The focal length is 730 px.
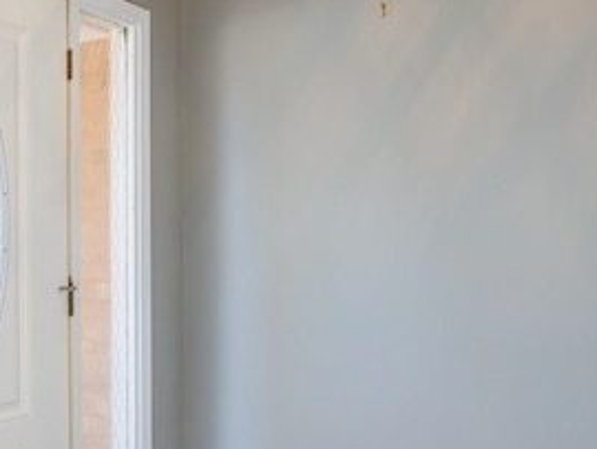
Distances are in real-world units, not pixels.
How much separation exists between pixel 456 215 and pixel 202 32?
138 centimetres

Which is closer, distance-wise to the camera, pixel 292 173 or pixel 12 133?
pixel 12 133

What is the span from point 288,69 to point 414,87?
0.54 metres

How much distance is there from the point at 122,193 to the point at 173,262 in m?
0.40

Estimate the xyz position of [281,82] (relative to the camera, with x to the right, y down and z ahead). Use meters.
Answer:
(-0.08, -0.57, 3.02)

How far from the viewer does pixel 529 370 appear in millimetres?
2562

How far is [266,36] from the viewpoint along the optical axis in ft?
10.1

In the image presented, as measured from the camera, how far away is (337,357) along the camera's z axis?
2.87 meters

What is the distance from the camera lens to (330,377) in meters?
2.88

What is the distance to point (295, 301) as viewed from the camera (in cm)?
296

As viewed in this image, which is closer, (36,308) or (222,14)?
(36,308)

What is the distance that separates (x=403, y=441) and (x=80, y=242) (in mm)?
1419

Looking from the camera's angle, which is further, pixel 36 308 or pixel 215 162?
pixel 215 162

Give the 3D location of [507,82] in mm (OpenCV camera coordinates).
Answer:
(695, -477, 2617)

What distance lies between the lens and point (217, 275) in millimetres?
3133

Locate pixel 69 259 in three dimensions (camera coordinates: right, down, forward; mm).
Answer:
(-844, 130, 2579)

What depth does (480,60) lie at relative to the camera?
2661 mm

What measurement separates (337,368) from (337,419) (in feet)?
0.66

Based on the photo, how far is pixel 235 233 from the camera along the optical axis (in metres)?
3.10

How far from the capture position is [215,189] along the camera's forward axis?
315cm

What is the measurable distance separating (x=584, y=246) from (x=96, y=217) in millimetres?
1817
